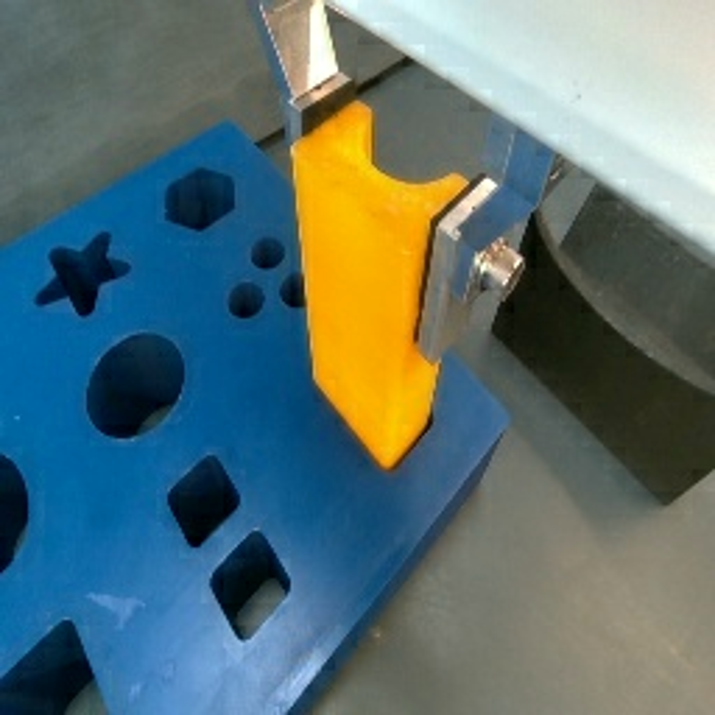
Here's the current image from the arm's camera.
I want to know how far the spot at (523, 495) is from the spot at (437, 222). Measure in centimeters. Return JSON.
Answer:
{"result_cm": 16.6}
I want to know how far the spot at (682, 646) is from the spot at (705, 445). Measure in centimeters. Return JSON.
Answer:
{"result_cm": 7.1}
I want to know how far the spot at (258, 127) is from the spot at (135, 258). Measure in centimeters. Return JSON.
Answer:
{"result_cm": 15.9}
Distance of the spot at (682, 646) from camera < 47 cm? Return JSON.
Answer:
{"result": true}
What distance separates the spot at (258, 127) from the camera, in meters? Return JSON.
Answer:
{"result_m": 0.348}
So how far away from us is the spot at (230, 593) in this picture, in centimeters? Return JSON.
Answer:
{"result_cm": 18.3}
